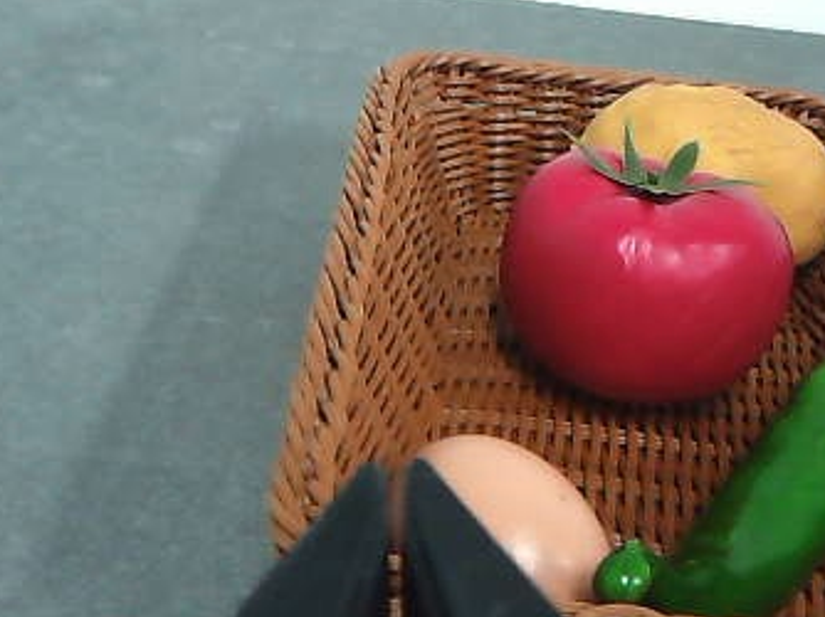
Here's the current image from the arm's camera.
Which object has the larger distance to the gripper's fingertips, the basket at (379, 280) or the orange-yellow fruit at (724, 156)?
The orange-yellow fruit
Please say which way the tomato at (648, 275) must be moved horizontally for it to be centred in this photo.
Left
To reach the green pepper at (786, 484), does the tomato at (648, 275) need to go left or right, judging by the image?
Right
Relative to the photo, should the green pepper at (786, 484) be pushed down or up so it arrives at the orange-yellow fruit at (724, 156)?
Up
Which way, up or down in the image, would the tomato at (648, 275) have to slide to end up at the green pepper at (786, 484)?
Down
